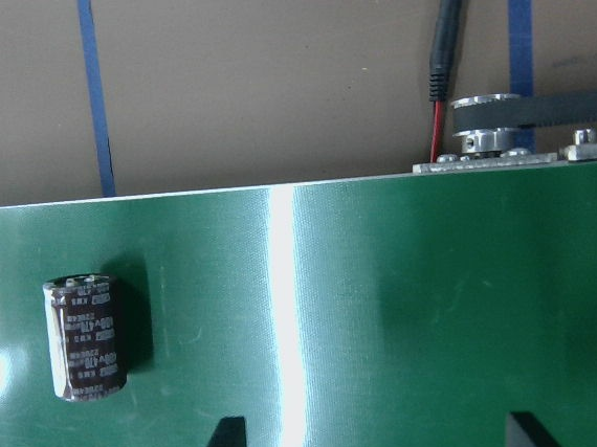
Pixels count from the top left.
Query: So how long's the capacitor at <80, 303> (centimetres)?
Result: 5.6
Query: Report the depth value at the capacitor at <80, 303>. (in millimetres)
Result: 206
